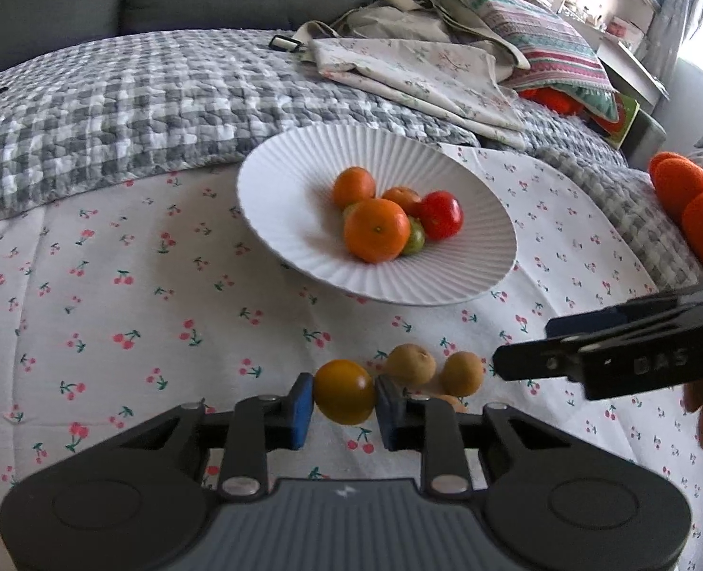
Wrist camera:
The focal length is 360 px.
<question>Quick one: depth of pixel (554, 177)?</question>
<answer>40.2 cm</answer>
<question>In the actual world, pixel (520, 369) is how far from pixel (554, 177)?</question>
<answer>36.1 cm</answer>
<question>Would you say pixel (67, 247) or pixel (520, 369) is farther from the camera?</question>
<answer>Pixel (67, 247)</answer>
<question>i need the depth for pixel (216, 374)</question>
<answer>17.7 cm</answer>
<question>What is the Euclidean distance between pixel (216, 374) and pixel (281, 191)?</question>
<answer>14.1 cm</answer>
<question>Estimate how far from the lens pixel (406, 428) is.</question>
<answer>9.7 cm</answer>
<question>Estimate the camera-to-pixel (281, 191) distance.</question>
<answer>25.2 cm</answer>
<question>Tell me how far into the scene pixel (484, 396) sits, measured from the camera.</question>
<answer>20.4 cm</answer>
